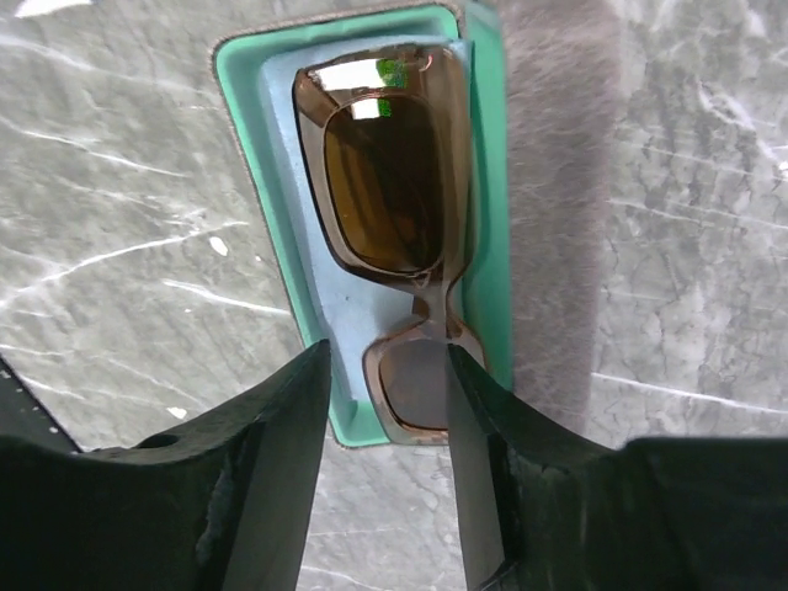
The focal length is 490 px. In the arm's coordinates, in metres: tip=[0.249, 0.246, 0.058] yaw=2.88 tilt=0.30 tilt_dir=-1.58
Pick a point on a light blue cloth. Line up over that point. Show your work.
Light blue cloth: pixel (360, 310)
Going straight down, the gripper lands at: (393, 308)
Offset right in the picture ≈ -0.013 m
Offset up in the picture ≈ -0.006 m
Picture right, in the arm's axes = (cos(yaw), sin(yaw)) = (cos(2.88), sin(2.88)) = (-0.966, 0.259)
Picture up, in the arm's axes = (-sin(yaw), cos(yaw)) = (-0.259, -0.966)
Move = offset right · picture right + offset up · picture up = -0.013 · (-0.966, 0.259) + (-0.006) · (-0.259, -0.966) = (0.014, 0.002) m
Target = tip + move = (0.249, 0.246) + (0.014, 0.002) = (0.263, 0.248) m
Distance to move = √(0.014² + 0.002²) = 0.014 m
Already lined up (within 0.02 m)? 0.014 < 0.02, so yes
